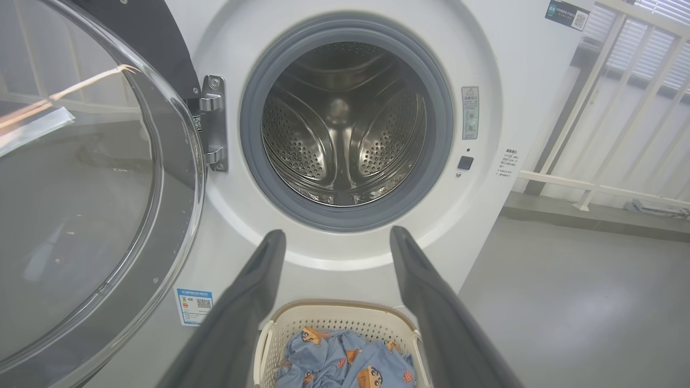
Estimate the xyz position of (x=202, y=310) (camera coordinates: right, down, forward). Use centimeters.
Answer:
(-28.6, 25.2, 53.3)

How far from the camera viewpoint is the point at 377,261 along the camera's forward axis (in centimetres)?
51.0

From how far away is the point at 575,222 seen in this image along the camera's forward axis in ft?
4.186

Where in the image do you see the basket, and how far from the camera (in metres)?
(334,312), 0.537 metres

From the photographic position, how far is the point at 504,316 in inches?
29.17

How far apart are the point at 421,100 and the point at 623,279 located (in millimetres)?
1198

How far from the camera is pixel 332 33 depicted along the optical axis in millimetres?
329

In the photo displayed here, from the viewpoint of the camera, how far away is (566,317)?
76.4cm

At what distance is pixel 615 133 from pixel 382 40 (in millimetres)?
1477

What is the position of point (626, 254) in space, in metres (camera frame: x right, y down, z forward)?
(1.241, 0.297, 1.103)

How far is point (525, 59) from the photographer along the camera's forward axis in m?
0.346

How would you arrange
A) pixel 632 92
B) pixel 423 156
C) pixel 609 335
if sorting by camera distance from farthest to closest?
pixel 632 92, pixel 609 335, pixel 423 156

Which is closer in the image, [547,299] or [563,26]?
[563,26]

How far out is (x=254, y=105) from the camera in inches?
14.14

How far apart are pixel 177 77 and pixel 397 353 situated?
54.1cm

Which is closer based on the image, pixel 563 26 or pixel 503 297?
pixel 563 26

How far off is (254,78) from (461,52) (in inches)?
10.87

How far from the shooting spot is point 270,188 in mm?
424
